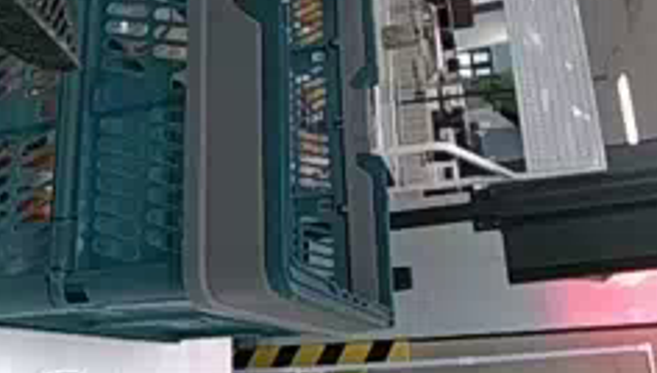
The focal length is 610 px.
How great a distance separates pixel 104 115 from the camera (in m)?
0.382

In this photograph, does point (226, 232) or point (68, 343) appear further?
point (68, 343)

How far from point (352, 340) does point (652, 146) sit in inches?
50.44

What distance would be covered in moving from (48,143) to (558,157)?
143.0 centimetres

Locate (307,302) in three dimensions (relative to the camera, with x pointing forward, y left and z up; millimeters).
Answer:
(354, 13, -68)

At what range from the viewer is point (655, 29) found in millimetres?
5360

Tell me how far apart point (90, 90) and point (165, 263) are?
13.0cm

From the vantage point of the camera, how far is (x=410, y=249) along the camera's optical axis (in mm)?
2399

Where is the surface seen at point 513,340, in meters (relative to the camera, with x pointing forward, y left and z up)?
(2.196, -0.678, -0.569)

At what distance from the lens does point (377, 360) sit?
2258mm

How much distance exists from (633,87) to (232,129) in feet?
20.942

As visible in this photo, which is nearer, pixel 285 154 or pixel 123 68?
pixel 285 154

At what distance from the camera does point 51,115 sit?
0.395m

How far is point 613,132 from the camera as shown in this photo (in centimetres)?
647.0

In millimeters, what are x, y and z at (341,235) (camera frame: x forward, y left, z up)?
(611, -12, -50)

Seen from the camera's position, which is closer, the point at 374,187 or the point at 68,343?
the point at 68,343

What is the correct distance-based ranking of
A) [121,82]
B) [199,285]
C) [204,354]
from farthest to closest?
1. [204,354]
2. [121,82]
3. [199,285]

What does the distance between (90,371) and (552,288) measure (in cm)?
200.0

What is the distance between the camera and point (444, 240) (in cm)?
236.7

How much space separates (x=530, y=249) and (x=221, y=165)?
1.387 m

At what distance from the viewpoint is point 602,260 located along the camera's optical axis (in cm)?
154.0

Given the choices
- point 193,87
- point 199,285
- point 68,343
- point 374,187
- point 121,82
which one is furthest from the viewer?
point 374,187

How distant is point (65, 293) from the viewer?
34.8cm
